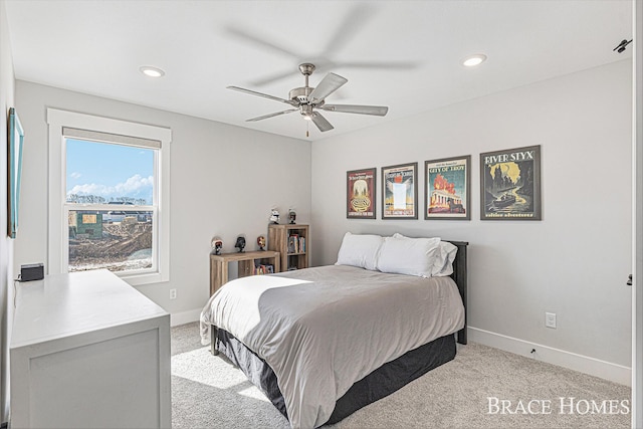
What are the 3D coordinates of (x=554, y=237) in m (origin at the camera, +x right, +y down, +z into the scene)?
(2.03, 0.20, 2.86)

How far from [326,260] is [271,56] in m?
3.17

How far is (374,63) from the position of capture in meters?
2.57

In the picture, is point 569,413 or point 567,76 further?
point 567,76

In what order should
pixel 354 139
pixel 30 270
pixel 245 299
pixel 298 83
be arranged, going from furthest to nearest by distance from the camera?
pixel 354 139, pixel 298 83, pixel 245 299, pixel 30 270

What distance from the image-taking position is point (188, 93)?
323cm

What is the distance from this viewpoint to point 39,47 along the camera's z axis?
2.34 meters

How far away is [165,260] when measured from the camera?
3.74 m

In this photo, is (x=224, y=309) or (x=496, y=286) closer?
(x=224, y=309)

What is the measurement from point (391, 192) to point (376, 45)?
2.09 m

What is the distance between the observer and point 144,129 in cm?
359

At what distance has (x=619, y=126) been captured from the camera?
8.25ft

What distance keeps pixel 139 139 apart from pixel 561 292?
173 inches

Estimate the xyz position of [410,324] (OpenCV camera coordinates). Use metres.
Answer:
(0.70, 0.87, 2.59)

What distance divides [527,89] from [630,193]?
1.19 m

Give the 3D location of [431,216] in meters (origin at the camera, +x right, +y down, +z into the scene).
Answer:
(1.24, 0.02, 3.70)

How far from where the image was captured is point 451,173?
11.5 feet

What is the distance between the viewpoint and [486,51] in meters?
2.39

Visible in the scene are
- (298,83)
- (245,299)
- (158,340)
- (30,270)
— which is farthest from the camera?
(298,83)

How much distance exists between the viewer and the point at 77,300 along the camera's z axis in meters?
1.47

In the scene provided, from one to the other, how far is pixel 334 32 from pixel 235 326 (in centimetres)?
219

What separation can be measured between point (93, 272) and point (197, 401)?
1.14 metres

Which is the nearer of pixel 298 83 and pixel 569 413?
pixel 569 413
